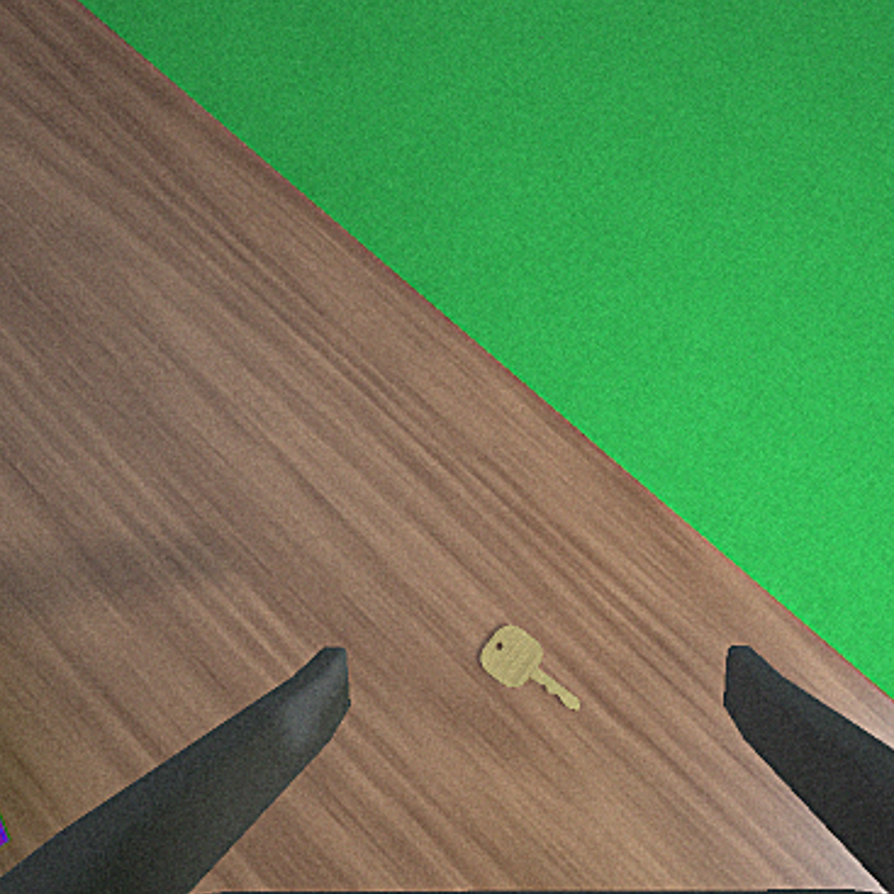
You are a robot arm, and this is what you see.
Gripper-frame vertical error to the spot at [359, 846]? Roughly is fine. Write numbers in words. One hundred forty-seven millimetres down
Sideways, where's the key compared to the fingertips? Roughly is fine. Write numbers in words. Eight millimetres left
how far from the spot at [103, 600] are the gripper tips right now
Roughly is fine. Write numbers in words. Two hundred ninety-nine millimetres
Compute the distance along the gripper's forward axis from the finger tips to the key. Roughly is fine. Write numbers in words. One hundred sixty-six millimetres
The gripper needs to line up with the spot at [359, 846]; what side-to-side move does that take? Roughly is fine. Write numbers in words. Eighty-five millimetres left
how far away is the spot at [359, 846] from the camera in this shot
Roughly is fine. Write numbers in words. Three hundred twenty-two millimetres
